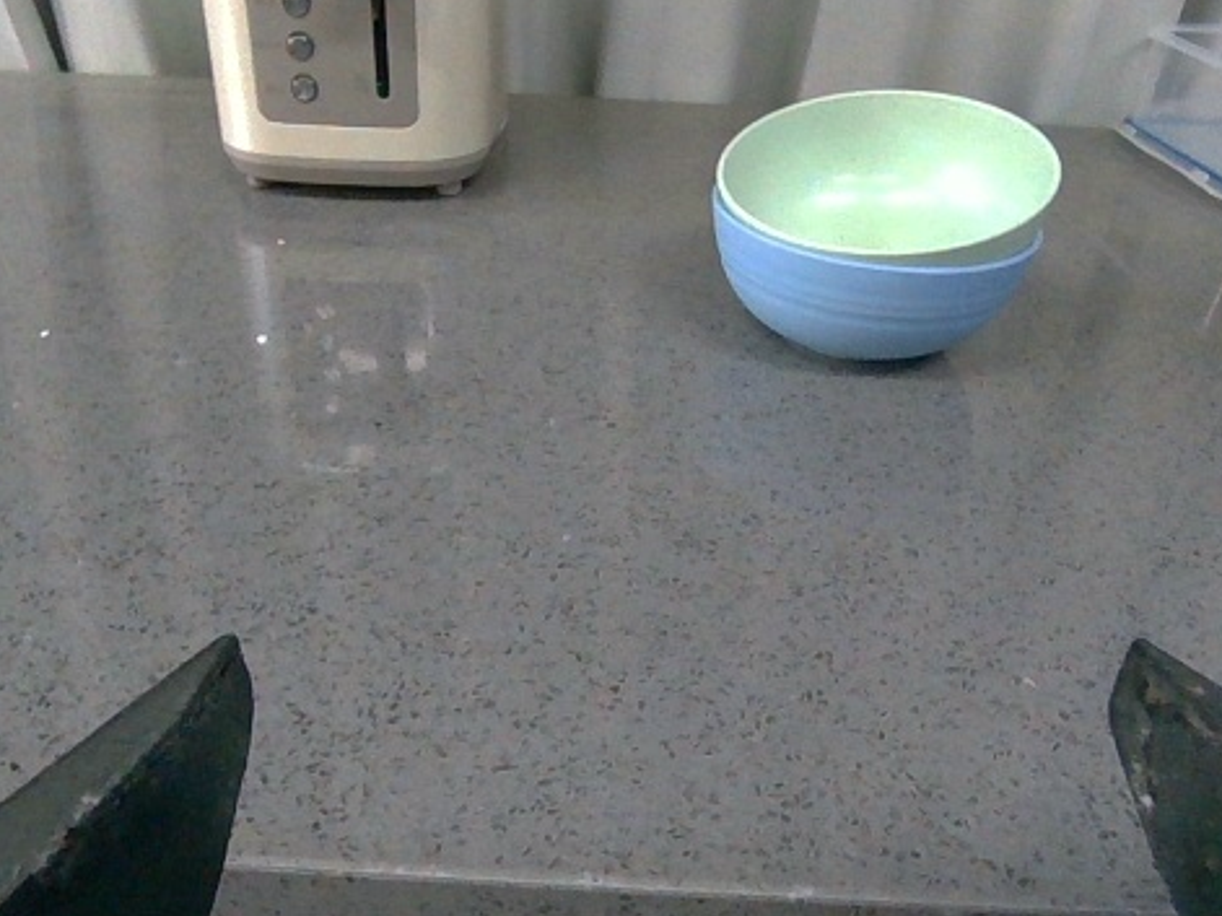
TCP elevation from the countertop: 4.9 in.
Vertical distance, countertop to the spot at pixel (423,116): 2.1 in.
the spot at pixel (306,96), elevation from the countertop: 2.5 in.
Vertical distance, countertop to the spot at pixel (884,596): 0.0 in.
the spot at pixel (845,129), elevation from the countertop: 3.0 in.
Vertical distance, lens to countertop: 7.7 in.
